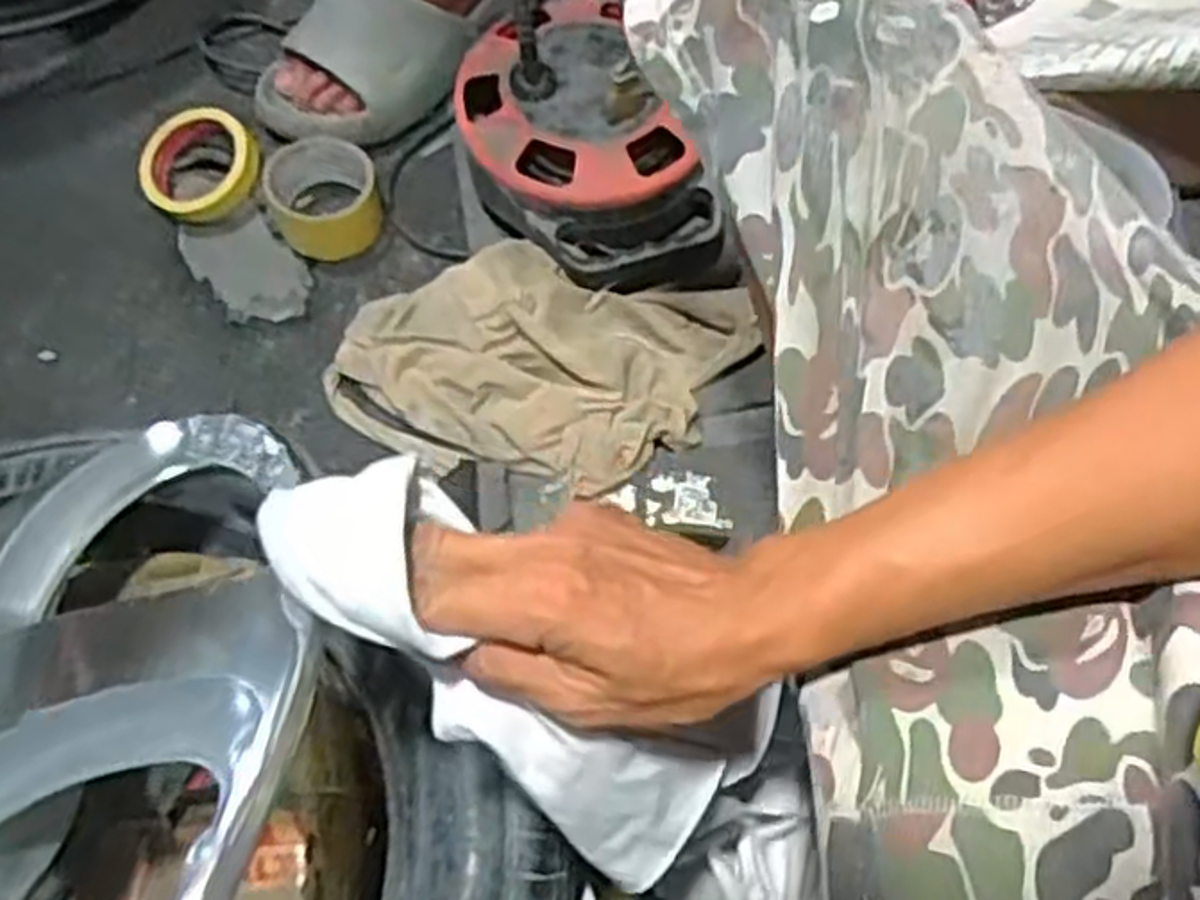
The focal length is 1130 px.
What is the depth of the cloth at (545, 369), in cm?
84.9
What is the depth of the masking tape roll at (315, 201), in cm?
89.3
